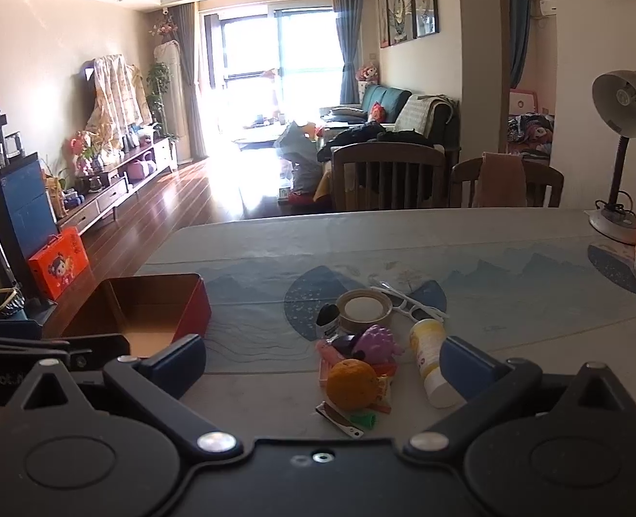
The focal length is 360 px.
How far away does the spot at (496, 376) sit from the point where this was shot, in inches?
3.2 in.
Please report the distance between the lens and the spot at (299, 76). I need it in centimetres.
449.7 cm.
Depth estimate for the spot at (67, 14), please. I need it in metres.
2.122 m.
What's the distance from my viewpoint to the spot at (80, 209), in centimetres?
236.8 cm.
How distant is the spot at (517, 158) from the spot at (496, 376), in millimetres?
1238 mm.
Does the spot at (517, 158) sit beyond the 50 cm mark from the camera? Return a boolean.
True
